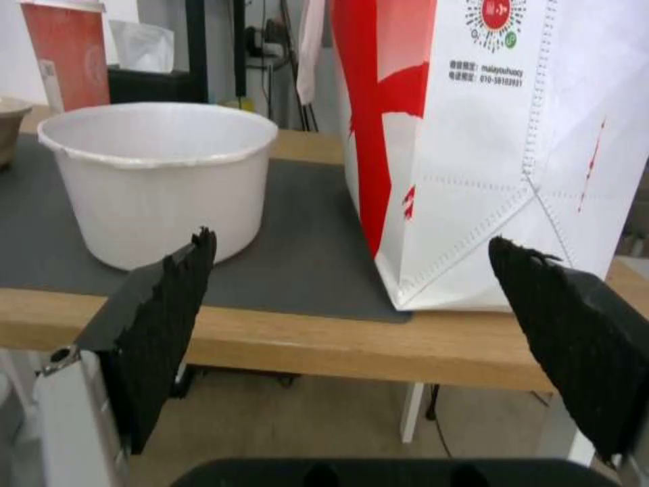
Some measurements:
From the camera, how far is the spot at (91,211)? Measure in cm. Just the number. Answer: 28.8
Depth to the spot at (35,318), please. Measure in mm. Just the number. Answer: 269
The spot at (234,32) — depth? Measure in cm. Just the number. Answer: 139.7
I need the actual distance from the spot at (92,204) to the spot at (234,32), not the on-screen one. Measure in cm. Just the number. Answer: 130.1
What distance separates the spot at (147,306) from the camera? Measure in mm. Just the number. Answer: 84
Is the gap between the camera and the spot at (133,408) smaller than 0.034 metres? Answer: nope
